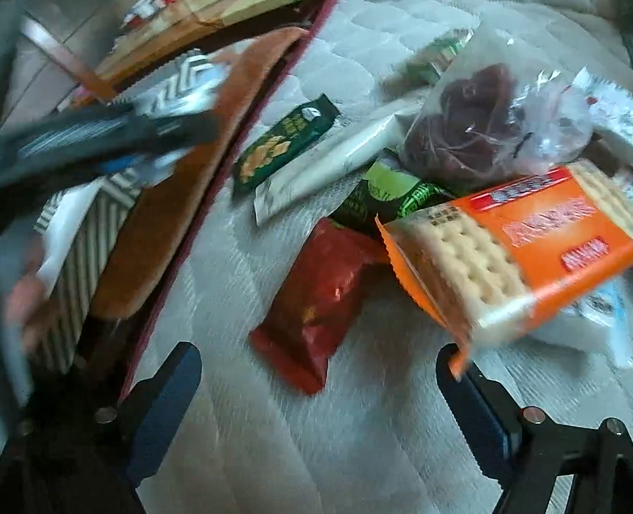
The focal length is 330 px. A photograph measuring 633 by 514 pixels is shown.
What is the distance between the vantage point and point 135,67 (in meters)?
0.637

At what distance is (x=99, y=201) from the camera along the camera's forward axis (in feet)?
0.700

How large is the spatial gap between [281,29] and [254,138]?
0.169m

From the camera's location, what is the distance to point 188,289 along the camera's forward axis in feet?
0.734

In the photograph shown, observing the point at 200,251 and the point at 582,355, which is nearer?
the point at 582,355

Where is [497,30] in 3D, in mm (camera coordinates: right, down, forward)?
(173, -217, 218)

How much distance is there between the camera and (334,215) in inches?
6.54

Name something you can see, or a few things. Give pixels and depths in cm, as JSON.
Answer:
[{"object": "slim dark green packet", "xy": [283, 142], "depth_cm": 21.7}, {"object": "orange cracker pack", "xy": [525, 249], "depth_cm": 9.5}, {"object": "glossy red pouch", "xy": [315, 302], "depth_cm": 13.8}]

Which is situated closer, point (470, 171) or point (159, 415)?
point (159, 415)

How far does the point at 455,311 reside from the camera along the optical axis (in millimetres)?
92

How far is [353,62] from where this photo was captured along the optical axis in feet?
0.823

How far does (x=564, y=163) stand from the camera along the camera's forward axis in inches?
4.41

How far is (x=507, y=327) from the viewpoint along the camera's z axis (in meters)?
0.085

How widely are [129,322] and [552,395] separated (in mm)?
291

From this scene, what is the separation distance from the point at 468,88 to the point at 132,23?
191.9 centimetres

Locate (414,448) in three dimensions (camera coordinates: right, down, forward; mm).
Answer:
(44, 85, 122)

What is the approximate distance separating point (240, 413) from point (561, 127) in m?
0.208

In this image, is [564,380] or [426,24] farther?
[426,24]
